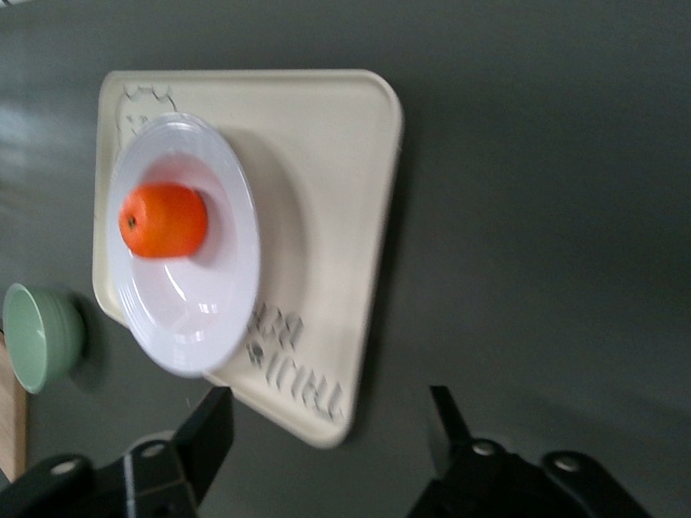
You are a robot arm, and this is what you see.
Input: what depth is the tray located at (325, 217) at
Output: Somewhere near 30.1 cm.
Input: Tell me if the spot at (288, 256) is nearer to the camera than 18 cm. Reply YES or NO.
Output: NO
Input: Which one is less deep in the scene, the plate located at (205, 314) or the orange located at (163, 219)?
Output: The orange sits closer.
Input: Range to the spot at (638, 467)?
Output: 20.4 cm, roughly.
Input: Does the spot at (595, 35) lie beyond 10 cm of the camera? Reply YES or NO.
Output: YES
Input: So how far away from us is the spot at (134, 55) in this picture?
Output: It's about 43.8 cm away.
